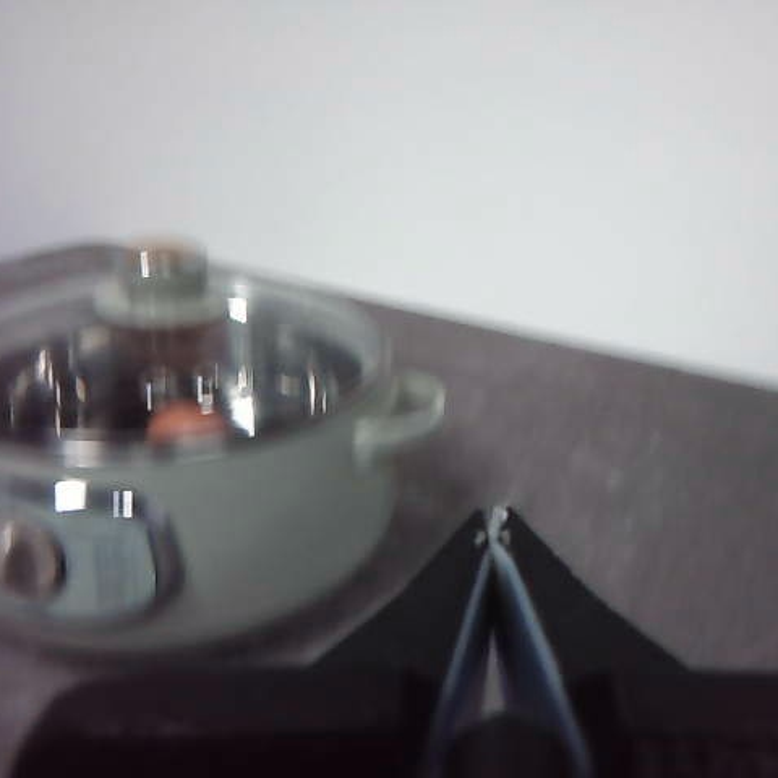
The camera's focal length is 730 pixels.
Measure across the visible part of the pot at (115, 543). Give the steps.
True span ~ 19.8 cm
Edge pixels: (203, 255), (203, 641)
Apparent span = 641 - 255 = 386 px
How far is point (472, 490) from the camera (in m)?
0.550
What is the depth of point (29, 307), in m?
0.439
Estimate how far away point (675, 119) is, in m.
0.721
